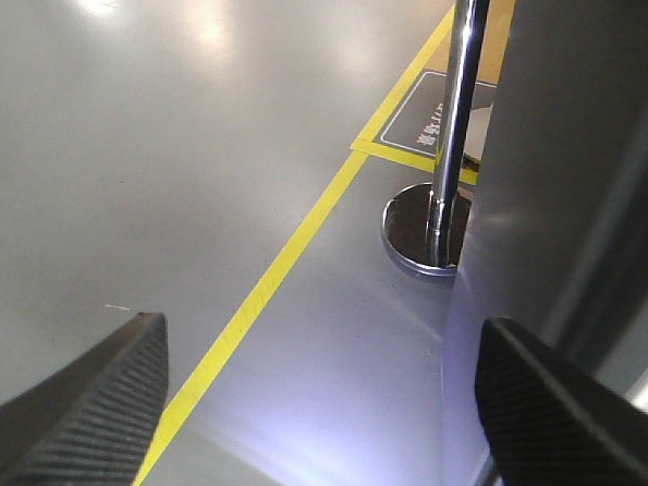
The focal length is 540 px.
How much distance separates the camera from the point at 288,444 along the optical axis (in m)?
1.15

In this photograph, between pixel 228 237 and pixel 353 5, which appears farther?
pixel 353 5

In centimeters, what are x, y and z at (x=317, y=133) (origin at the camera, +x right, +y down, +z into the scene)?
(-1.9, -35.7, 175.3)

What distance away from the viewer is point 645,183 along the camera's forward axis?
0.759ft

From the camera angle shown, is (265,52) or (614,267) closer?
(614,267)

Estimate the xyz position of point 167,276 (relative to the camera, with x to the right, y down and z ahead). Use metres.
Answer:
(-0.413, 0.088, 1.451)

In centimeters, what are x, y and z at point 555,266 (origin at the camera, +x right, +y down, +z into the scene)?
(14.4, 1.4, 33.7)

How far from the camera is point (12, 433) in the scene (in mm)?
73

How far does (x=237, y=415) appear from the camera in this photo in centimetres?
120.0

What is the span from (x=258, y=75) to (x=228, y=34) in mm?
318

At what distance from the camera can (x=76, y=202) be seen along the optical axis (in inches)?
64.56

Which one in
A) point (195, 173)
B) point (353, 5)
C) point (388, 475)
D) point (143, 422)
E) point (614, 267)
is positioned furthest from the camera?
point (353, 5)

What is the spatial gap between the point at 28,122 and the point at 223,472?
1443 mm

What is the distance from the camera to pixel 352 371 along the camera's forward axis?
124.2cm

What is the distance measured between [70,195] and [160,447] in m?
0.86

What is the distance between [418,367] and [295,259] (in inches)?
16.99

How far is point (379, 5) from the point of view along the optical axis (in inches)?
84.69

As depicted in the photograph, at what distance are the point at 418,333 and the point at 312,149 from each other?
0.71 m

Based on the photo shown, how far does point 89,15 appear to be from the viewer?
2.35 metres

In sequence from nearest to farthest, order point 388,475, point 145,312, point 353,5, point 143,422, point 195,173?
point 143,422
point 388,475
point 145,312
point 195,173
point 353,5

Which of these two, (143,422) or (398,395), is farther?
(398,395)

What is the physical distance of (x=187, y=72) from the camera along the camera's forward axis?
6.576 ft

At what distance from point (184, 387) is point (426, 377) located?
1.797 feet
